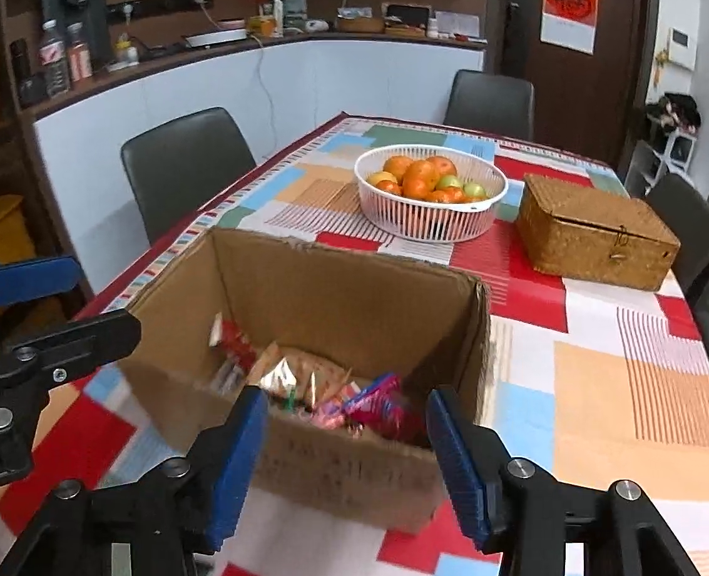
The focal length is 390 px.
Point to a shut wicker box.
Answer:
[599, 235]

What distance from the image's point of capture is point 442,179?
623 mm

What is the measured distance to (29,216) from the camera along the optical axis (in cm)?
85.6

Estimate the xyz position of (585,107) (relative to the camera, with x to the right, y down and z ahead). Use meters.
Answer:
(1.422, -1.106, 1.874)

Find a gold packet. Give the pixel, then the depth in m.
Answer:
(292, 369), 0.334 m

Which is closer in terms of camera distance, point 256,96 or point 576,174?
point 576,174

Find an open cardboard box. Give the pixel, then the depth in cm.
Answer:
(342, 285), 30.8 cm

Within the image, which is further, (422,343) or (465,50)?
(465,50)

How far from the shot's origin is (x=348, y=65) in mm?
1798

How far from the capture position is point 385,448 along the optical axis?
165 mm

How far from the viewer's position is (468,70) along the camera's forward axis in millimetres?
1482

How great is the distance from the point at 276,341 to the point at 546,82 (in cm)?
233.7

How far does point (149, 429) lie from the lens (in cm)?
32.3

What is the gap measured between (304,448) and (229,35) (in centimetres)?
154.0

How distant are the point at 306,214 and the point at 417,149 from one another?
27.0 centimetres

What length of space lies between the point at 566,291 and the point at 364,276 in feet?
1.15

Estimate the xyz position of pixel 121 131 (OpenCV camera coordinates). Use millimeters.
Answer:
(-680, -462, 912)

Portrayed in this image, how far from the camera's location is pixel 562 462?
0.30 m

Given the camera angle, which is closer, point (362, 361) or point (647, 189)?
point (362, 361)

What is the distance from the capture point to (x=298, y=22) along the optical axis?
72.74 inches
